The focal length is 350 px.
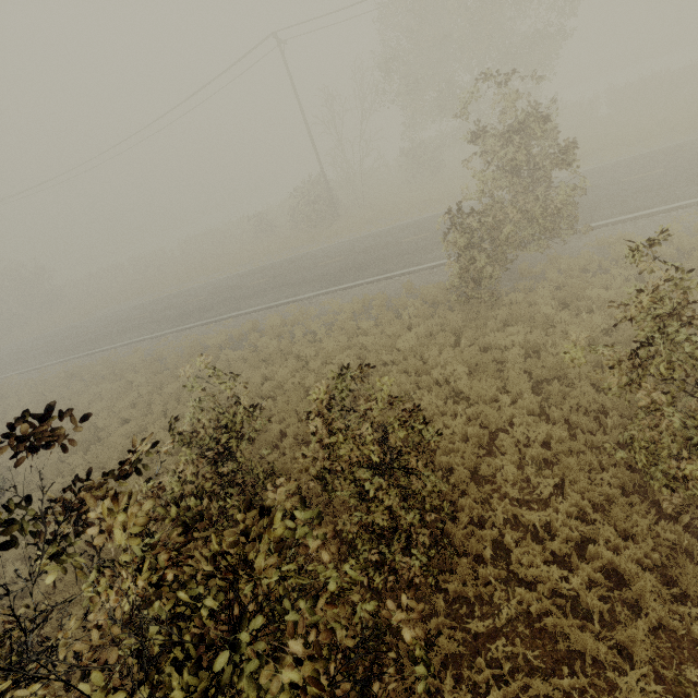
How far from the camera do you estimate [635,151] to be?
1856 cm

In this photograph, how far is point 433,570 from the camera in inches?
209

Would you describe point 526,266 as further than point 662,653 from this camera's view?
Yes

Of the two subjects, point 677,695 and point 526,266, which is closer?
point 677,695

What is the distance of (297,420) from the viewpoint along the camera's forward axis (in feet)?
33.8

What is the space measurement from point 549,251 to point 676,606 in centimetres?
1175

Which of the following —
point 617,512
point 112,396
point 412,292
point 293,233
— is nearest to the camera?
point 617,512

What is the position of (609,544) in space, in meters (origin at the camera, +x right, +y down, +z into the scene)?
(4.10, 3.09, 5.50)

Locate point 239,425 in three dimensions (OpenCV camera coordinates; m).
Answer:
(-1.79, 1.26, 5.71)

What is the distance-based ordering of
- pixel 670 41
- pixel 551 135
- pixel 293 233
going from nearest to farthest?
pixel 551 135 → pixel 293 233 → pixel 670 41

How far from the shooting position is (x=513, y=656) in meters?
5.07

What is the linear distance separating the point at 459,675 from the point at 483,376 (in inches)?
233

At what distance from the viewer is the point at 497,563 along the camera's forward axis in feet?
19.7

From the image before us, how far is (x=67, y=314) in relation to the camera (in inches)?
1372

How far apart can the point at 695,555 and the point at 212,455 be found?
7226 millimetres

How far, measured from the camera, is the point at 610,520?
598cm

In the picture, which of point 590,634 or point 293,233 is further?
point 293,233

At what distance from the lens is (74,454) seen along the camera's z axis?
13383 mm

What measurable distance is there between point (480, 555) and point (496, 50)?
2476cm

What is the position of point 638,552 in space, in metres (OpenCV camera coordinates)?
(4.37, 3.07, 5.27)

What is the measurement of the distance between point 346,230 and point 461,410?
1935 cm
